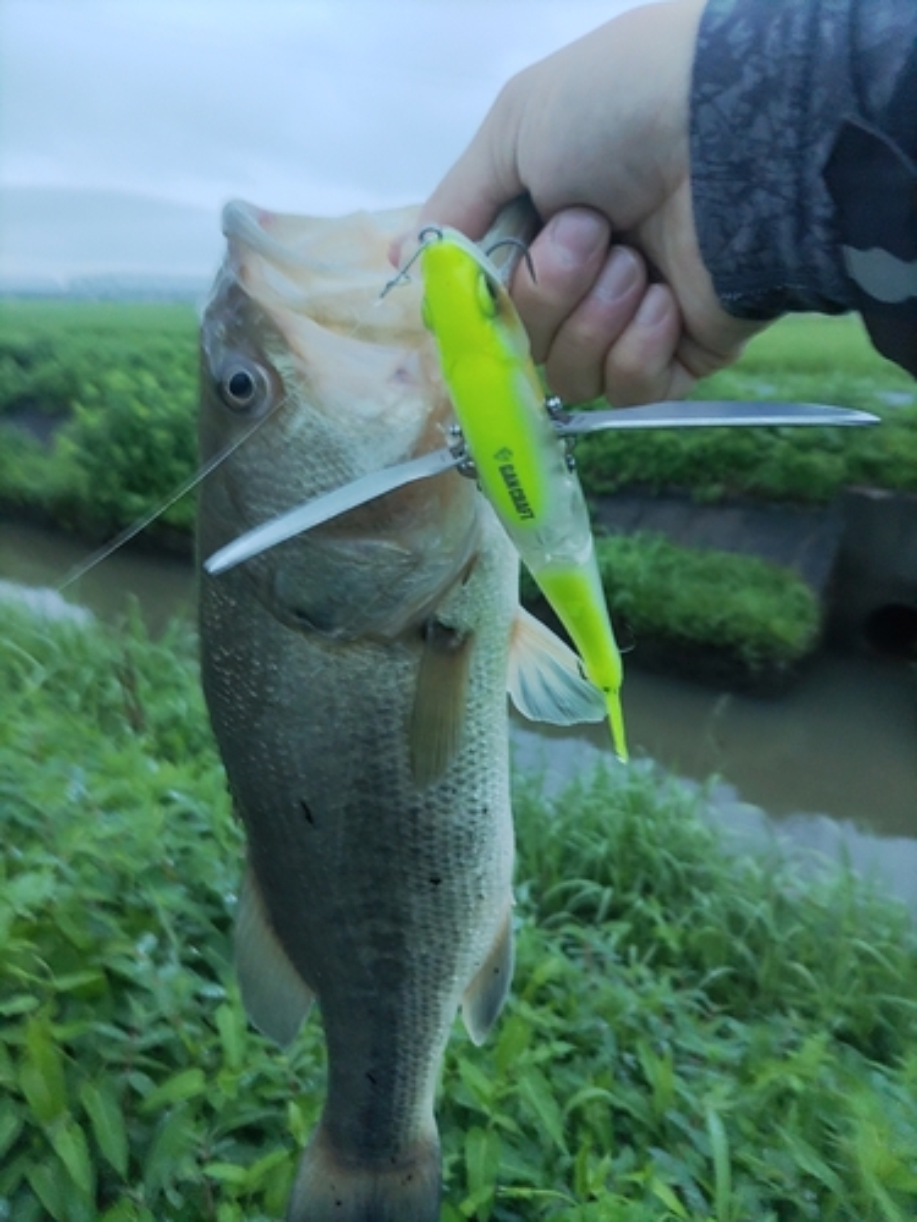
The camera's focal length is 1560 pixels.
**Question:** Can you tell how far the fishing lure at pixel (517, 450) is from the camera? Reply in plain English.
**Answer:** Its depth is about 46.5 cm.

